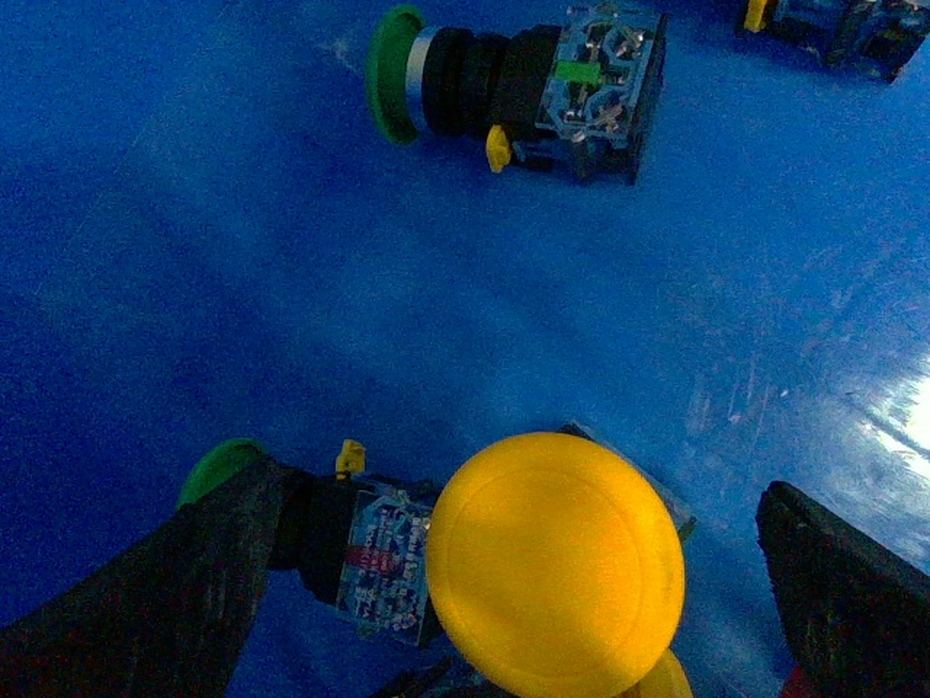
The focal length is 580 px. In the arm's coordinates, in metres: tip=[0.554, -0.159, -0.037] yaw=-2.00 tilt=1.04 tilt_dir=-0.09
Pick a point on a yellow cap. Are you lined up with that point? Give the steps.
Yellow cap: at (557, 563)
Going straight down, the gripper lands at: (517, 479)
Gap right in the image ≈ 0.012 m
Gap up in the image ≈ -0.016 m
Image right, in the arm's axes = (cos(yaw), sin(yaw)) = (cos(-2.00), sin(-2.00)) = (-0.416, -0.909)
Image up, in the arm's axes = (-sin(yaw), cos(yaw)) = (0.909, -0.416)
Move = gap right × image right + gap up × image up = 0.012 × (-0.416, -0.909) + (-0.016) × (0.909, -0.416) = (-0.020, -0.004) m
Target = tip + move = (0.554, -0.159) + (-0.020, -0.004) = (0.534, -0.163) m
Length of the move = √((-0.020)² + (-0.004)²) = 0.02040 m
Lined up (within 0.02 m)? 0.02040 ≥ 0.02, so no
